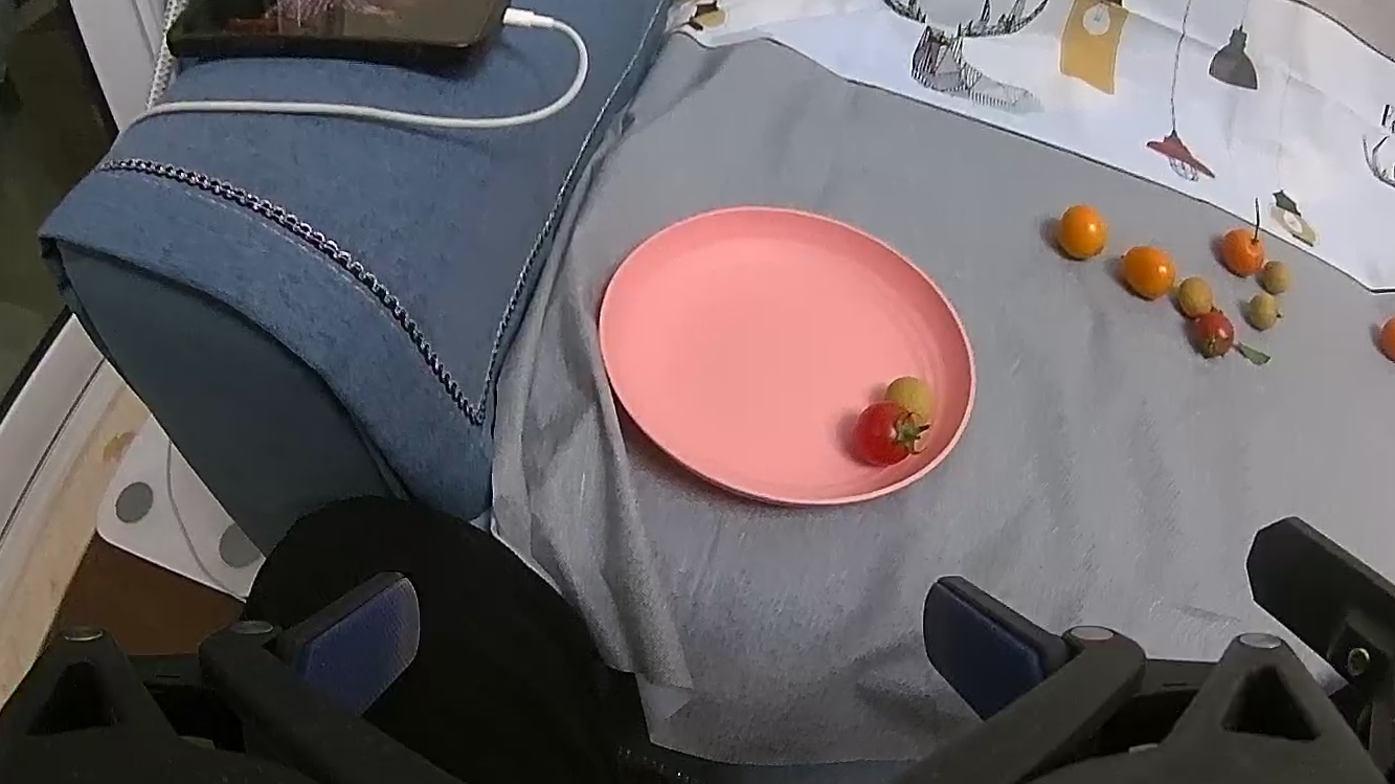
Could you tell me the width of the red fruit @ column 885, row 433?
a. 3.5 centimeters
b. 5.7 centimeters
=> a. 3.5 centimeters
From the red fruit @ column 885, row 433, how far is the yellow-green fruit @ column 1194, row 296?
a. 30.5 centimeters
b. 117.1 centimeters
c. 59.8 centimeters
d. 229.2 centimeters
=> a. 30.5 centimeters
How far off is the pink plate @ column 746, row 330 from whoever took this picture?
a. 61.1 centimeters
b. 42.7 centimeters
c. 87.4 centimeters
=> b. 42.7 centimeters
